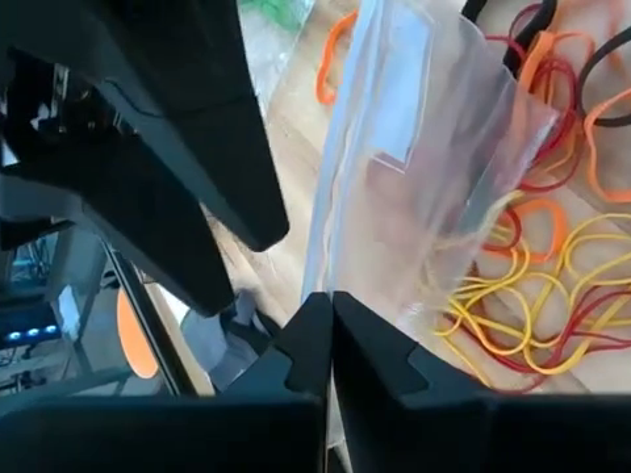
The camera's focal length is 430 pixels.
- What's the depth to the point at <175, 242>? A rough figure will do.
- 12cm
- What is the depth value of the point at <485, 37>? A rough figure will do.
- 24cm
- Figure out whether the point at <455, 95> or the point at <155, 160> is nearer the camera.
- the point at <155, 160>
